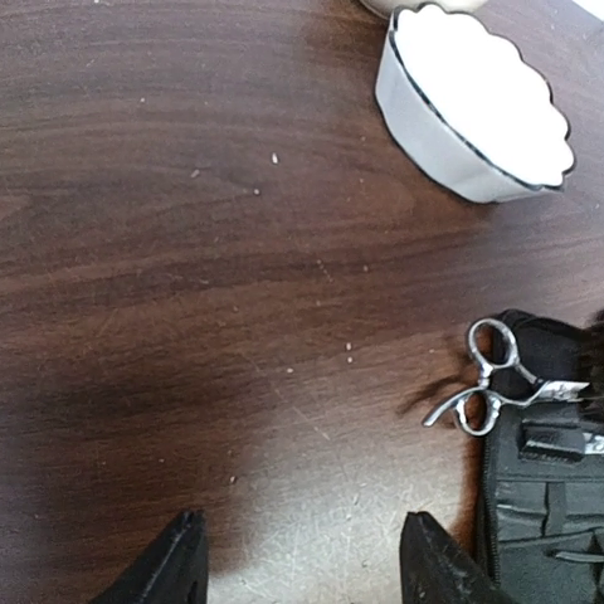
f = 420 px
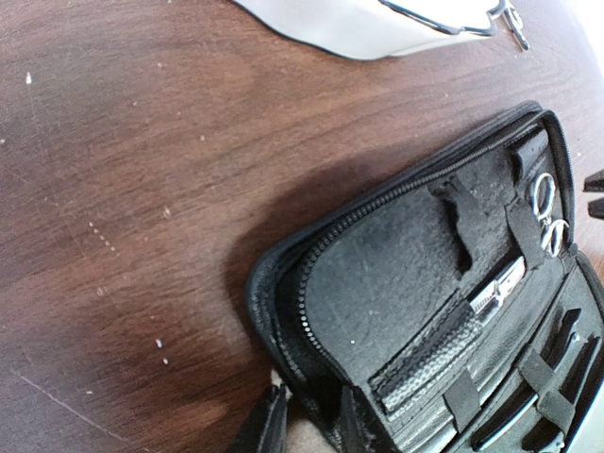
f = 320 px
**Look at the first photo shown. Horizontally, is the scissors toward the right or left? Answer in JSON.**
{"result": "right"}

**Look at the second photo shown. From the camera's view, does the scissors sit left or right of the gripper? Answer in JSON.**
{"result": "right"}

